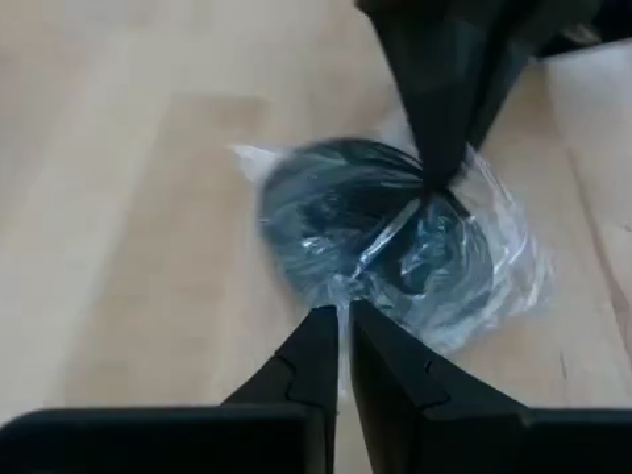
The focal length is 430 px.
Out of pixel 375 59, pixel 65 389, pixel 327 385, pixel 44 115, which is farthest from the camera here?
pixel 375 59

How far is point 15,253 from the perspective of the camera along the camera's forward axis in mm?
155

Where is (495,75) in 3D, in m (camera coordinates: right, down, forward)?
(0.065, -0.059, 0.157)

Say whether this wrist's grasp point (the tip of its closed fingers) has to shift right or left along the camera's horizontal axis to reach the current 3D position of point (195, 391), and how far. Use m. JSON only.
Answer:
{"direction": "left", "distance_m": 0.044}

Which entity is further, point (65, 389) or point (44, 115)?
point (44, 115)

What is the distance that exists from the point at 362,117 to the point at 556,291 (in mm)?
109

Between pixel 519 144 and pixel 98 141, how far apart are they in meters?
0.190

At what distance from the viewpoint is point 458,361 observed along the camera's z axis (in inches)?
5.54

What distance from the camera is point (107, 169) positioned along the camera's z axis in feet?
0.586

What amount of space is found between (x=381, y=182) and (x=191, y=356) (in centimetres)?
9.2

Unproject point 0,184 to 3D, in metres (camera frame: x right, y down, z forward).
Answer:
(-0.132, -0.022, 0.172)

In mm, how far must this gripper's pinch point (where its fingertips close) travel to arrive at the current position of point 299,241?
48

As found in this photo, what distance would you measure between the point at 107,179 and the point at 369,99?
12.6cm

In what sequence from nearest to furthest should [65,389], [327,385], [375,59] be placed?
[327,385] → [65,389] → [375,59]

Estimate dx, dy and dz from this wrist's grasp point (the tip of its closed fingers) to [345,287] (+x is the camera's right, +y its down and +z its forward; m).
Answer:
(0.004, -0.004, 0.032)

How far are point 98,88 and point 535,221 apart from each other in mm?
209

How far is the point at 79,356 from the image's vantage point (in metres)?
0.136

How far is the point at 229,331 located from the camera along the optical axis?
143mm

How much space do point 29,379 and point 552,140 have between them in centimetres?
22.9

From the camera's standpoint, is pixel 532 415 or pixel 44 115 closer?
pixel 532 415

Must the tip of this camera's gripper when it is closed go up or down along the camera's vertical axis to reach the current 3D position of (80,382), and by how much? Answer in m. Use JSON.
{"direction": "down", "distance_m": 0.026}

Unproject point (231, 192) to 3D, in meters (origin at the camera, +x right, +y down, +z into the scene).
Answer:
(-0.035, -0.018, 0.174)

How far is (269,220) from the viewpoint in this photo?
15.9 centimetres

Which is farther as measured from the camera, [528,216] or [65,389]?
[528,216]

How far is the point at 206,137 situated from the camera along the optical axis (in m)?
0.191

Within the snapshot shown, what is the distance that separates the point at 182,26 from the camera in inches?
9.32

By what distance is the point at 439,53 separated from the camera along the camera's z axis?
146mm
